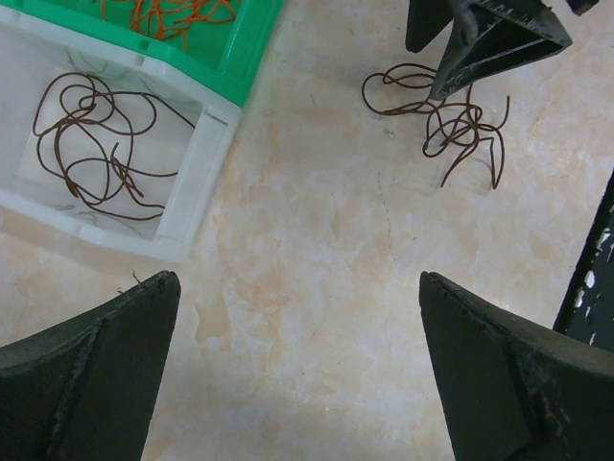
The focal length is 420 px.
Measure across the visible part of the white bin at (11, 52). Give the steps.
Physical size ≈ 11.8 cm
Edges: (44, 221), (110, 44)
Size in pixels = √((110 − 44)² + (221 − 44)²) = 189 px
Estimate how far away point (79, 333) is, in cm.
8.9
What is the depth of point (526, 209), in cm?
31.0
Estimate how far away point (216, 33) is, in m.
0.328
